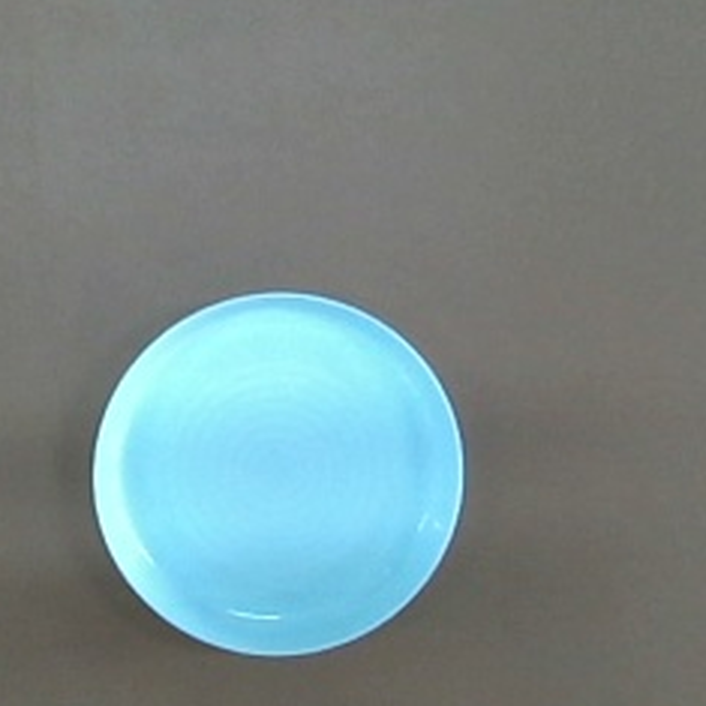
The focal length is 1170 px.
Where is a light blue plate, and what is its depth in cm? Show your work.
Pixel: (277, 446)
Endpoints: (94, 474), (461, 474)
Apparent span = 461 − 94 = 367 px
Real span ≈ 18.4 cm
Depth = focal length × real span ÷ apparent span = 1170 × 18.4 ÷ 367 = 58.7 cm
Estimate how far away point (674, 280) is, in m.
0.59
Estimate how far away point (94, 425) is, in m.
0.59
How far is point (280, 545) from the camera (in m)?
0.60
